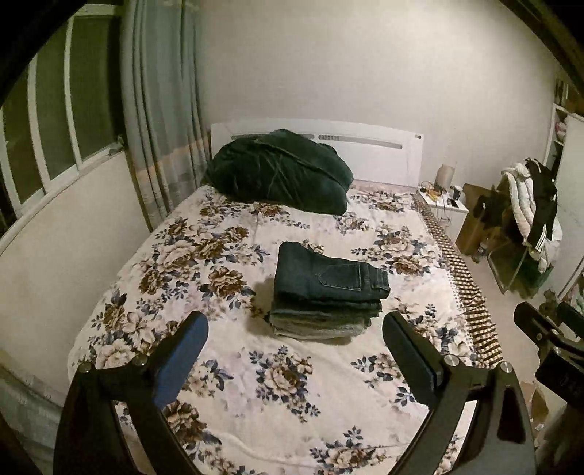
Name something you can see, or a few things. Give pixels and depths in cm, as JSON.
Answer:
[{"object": "white headboard", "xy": [380, 154], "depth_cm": 177.6}, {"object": "floral bed", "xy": [226, 369], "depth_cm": 58.0}]

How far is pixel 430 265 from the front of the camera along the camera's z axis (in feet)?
3.13

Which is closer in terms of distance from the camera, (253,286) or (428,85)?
(253,286)

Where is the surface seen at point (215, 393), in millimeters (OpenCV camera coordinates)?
(-217, 419, 521)

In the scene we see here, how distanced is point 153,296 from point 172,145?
4.615ft

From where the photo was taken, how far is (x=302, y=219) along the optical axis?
1.26 m

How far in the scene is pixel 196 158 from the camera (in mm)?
1922

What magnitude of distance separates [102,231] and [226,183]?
95.7cm

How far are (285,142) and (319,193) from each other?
475 mm

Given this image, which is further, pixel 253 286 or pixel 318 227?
pixel 318 227

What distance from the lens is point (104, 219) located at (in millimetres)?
1030

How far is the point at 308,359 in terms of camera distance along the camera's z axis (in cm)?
62.3

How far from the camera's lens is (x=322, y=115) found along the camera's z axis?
1757 millimetres

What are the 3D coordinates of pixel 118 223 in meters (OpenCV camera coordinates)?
(-1.145, -0.158, 1.155)

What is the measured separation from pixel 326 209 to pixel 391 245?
0.46m

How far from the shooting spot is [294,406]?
0.51 m

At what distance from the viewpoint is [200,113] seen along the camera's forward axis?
1.82 meters

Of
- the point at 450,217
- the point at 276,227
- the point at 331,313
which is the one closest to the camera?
the point at 331,313
